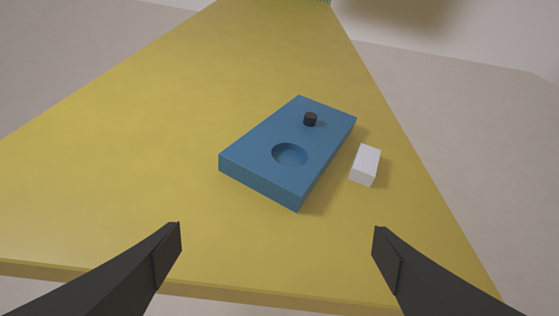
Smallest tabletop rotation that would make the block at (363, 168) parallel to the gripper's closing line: 66°
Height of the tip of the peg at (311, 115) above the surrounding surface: 1.4 cm
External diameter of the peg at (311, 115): 1.8 cm
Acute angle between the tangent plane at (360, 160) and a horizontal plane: 0°
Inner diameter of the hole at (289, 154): 4.5 cm
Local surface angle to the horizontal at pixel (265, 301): 90°
